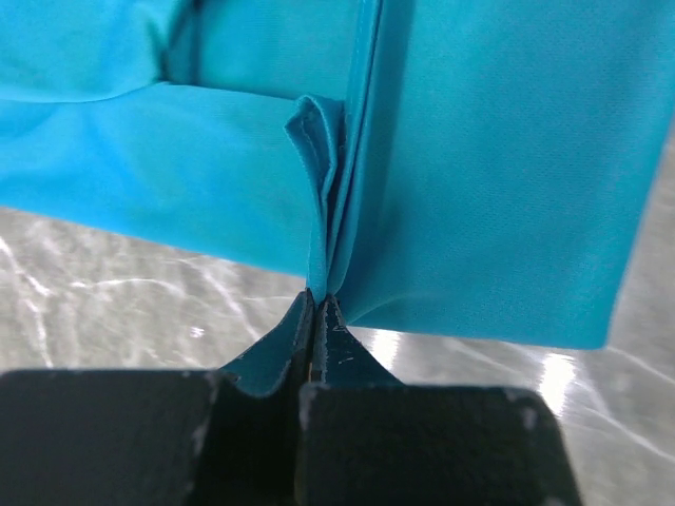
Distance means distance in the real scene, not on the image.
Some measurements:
distance the point at x=59, y=178 to the point at x=605, y=352: 29.3 centimeters.
distance the point at x=353, y=261 to the point at x=584, y=185: 10.1 centimeters.
distance the point at x=430, y=23 to the point at x=299, y=250: 11.5 centimeters.
closer: the point at x=250, y=337 or the point at x=353, y=261: The point at x=353, y=261.
the point at x=584, y=185 z-depth: 16.8 centimeters.
range to the point at x=605, y=352: 18.1 centimeters.
